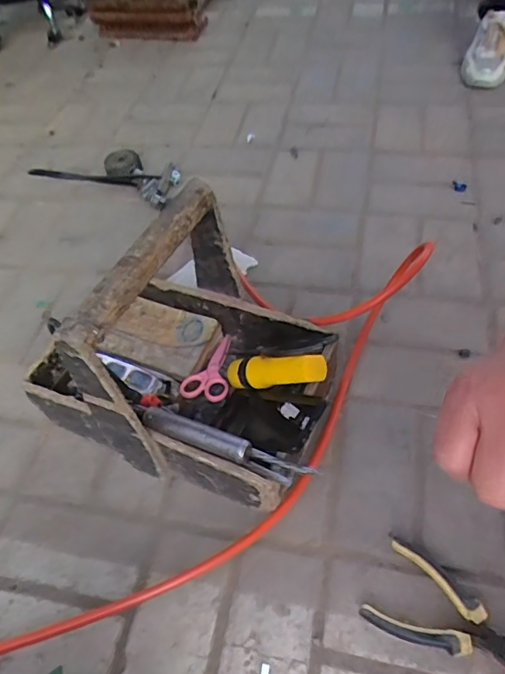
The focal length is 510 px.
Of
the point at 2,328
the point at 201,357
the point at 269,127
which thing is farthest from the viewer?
the point at 269,127

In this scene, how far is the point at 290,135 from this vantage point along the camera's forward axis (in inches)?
42.51

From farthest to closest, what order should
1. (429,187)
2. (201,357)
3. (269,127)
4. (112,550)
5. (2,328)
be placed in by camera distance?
(269,127) → (429,187) → (2,328) → (201,357) → (112,550)

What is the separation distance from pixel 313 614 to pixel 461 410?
15.50 inches

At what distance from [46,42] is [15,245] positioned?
0.878 metres

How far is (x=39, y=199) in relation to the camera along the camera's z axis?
1.007 meters

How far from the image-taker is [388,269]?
0.833m

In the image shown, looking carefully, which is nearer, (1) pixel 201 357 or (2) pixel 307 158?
(1) pixel 201 357

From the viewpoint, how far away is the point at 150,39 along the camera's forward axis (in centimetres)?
137.3

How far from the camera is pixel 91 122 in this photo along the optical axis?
1.122 meters

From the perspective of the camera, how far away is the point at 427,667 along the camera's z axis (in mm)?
492

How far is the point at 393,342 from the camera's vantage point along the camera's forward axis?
0.725 metres

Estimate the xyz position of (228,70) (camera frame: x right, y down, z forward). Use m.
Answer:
(-0.055, -0.601, 1.149)

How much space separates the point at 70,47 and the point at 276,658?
155.3cm

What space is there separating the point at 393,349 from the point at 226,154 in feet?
1.803

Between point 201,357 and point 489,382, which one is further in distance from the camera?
point 201,357

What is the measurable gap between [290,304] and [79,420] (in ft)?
1.151

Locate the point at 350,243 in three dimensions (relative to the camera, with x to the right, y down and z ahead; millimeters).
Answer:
(162, -155, 842)

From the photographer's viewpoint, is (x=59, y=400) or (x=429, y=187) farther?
(x=429, y=187)

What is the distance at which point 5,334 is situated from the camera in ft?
2.623

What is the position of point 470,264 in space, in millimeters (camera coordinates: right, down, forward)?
(337, -112, 786)

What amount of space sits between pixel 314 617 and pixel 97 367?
33.9 centimetres

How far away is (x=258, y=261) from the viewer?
0.841m
